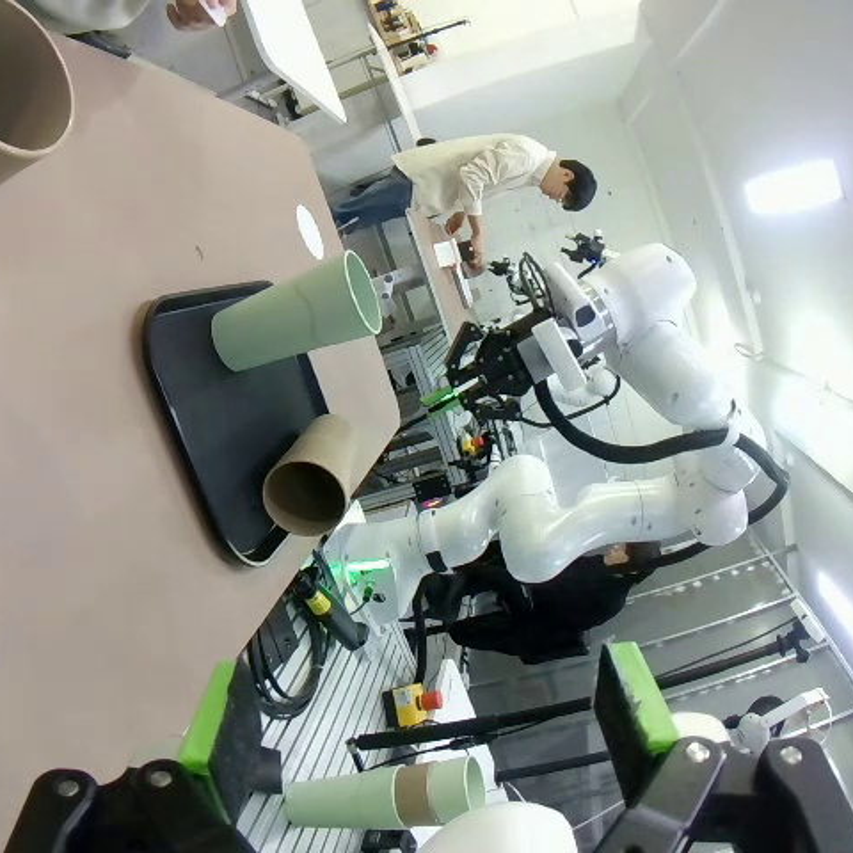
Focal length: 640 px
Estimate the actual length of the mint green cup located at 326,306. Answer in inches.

The length of the mint green cup located at 326,306 is about 6.7 in.

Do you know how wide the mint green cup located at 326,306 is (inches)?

Side to side, the width of the mint green cup located at 326,306 is about 2.8 in.

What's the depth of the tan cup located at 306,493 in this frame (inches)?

The tan cup located at 306,493 appears at a camera distance of 26.6 in.

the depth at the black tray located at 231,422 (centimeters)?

The range from the camera to the black tray located at 231,422 is 62.6 cm.

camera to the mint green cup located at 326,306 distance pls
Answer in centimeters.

The distance from the camera to the mint green cup located at 326,306 is 58.5 cm.

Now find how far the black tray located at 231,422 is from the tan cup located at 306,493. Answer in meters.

The real-world distance between the tan cup located at 306,493 and the black tray located at 231,422 is approximately 0.113 m.

